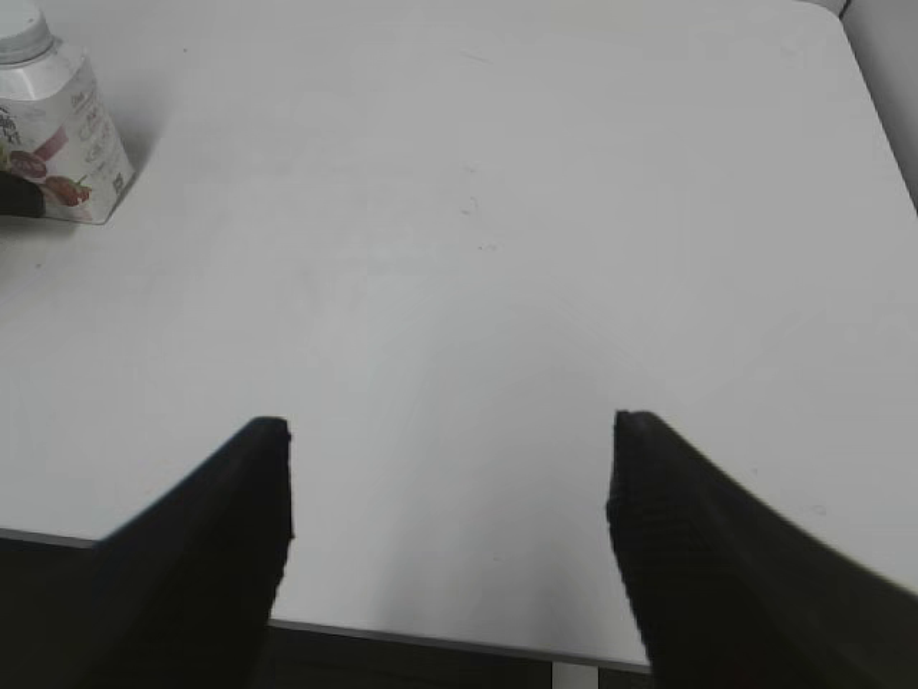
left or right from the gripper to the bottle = Left
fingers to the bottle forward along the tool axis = 0.302 m
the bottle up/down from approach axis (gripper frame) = Up: 0.009 m
